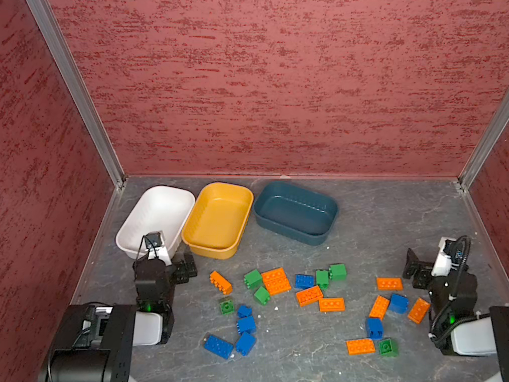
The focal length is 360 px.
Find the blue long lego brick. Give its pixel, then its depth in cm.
(215, 345), 86.8 cm
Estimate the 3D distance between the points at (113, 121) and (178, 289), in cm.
55.2
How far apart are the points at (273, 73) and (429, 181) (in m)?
0.647
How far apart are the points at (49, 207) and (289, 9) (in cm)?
75.4
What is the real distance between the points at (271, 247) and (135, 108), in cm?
56.9
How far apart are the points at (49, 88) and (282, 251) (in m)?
0.738
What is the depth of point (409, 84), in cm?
99.2
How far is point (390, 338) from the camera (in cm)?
89.5
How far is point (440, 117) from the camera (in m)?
1.082
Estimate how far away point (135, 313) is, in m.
0.530
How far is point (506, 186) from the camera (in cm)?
106.0
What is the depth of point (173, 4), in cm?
83.8
